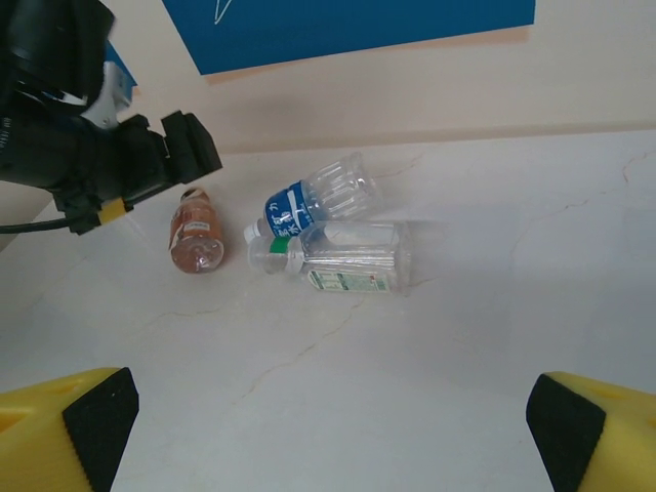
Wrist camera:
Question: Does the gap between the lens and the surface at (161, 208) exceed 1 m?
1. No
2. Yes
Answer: 1

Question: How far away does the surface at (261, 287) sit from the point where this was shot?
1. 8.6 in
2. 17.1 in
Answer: 2

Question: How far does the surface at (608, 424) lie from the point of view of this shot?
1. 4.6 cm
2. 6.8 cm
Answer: 2

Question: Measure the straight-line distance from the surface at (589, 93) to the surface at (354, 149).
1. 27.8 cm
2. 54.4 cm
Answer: 1

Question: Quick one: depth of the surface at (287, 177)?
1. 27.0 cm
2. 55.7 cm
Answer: 2

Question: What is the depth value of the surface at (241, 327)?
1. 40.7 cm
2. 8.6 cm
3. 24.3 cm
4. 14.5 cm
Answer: 1

